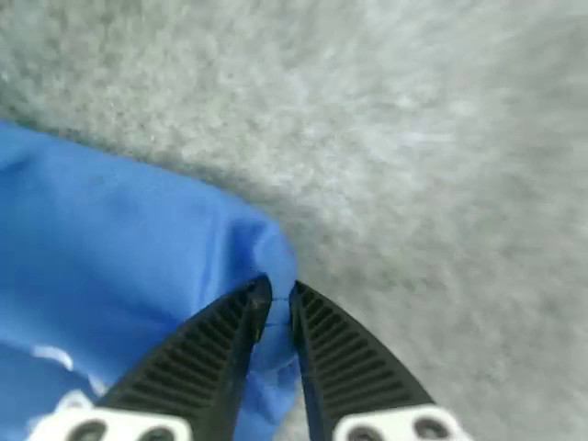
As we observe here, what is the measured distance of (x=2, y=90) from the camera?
0.365 ft

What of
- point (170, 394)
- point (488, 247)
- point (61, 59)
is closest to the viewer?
point (170, 394)

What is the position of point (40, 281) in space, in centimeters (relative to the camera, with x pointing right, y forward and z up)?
(-7.6, 12.0, -1.7)

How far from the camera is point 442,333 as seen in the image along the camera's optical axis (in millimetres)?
148

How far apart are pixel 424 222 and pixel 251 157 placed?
5.9 centimetres

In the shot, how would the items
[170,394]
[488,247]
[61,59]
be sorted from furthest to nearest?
[488,247] > [61,59] > [170,394]

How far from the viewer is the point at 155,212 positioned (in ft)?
0.387

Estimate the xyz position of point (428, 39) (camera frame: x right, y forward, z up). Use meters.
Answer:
(0.034, 0.114, 0.050)

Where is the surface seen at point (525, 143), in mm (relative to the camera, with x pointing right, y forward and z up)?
(68, 126, 24)

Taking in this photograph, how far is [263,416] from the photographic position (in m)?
0.143

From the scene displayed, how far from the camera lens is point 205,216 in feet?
0.389

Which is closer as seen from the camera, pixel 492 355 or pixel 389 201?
pixel 389 201

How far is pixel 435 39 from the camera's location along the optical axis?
11.4 cm

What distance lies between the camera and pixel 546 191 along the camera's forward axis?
13.2 cm

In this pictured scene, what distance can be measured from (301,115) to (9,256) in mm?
91

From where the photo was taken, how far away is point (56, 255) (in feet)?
0.392

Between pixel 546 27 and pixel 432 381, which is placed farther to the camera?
pixel 432 381

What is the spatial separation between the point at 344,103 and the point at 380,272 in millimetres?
56

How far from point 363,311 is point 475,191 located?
0.054 metres

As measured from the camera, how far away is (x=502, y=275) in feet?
0.466

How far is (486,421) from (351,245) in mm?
95

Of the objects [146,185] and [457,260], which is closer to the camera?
[146,185]

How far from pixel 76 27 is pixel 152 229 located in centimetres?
5.6
